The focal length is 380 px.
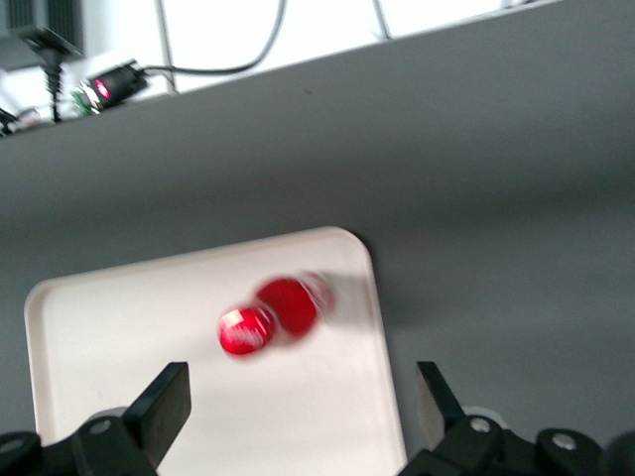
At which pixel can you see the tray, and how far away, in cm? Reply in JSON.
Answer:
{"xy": [118, 358], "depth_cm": 39.6}

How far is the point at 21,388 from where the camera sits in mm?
408

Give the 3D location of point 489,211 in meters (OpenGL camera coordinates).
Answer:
(0.158, 0.025, -0.359)

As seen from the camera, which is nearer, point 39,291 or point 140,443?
point 140,443

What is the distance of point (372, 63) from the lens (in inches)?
15.06

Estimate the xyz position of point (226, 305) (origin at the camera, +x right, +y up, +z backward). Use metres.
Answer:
(-0.096, -0.068, -0.385)

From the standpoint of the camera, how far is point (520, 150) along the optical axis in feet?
1.178

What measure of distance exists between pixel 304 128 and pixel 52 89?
296mm

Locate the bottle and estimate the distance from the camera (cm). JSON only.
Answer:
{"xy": [277, 312], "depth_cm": 27.3}

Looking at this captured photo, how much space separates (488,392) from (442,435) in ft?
0.947

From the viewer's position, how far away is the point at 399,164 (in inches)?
14.68

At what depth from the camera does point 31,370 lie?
40.5 centimetres

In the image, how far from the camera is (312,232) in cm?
37.9

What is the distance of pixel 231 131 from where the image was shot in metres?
0.397

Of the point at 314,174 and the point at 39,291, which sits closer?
the point at 314,174

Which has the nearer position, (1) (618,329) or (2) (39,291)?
(1) (618,329)

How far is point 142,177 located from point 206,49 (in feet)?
0.515

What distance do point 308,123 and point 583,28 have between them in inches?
10.87

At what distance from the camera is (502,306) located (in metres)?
0.353
